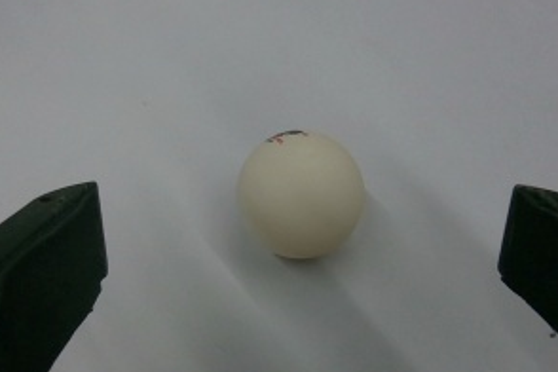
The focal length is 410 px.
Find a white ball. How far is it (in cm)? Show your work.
Position in the image: (298, 186)
Edge pixels: (257, 148), (346, 237)
Size in the image = sqrt((346 - 257)^2 + (237 - 148)^2) = 126 px
Real size: about 3.7 cm
Depth = focal length * real size / size in the image = 410 * 3.7 / 126 = 12.0 cm
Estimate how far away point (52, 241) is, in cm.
6.9
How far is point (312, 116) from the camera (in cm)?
16.7
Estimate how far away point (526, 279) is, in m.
0.08
